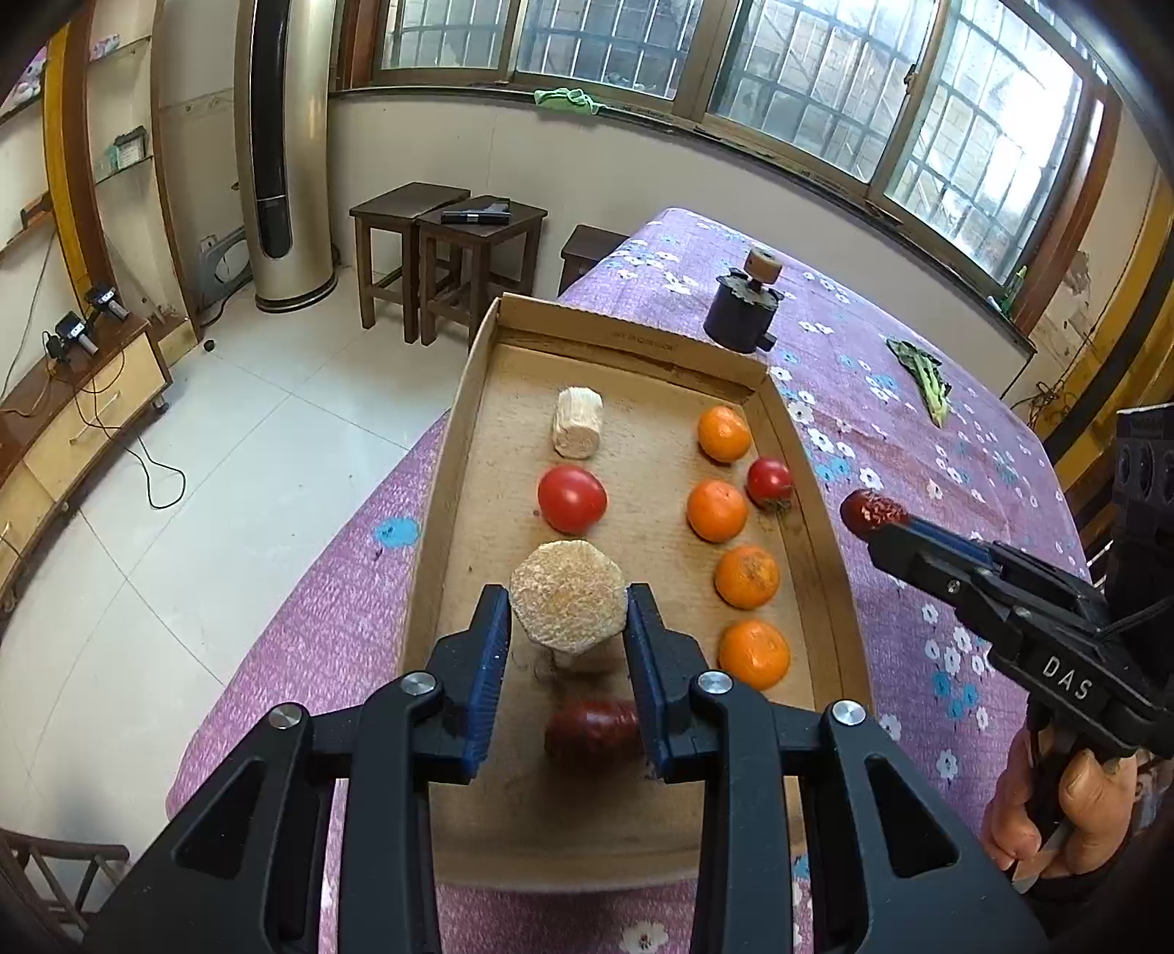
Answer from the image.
The glossy tomato located at (572,498) is roughly 32 mm across.
Between the glossy tomato located at (572,498) and the cardboard tray, the one that lies farther from the camera is the glossy tomato.
As the crow flies, the glossy tomato located at (572,498) to the cardboard tray located at (532,826) is 142 mm.
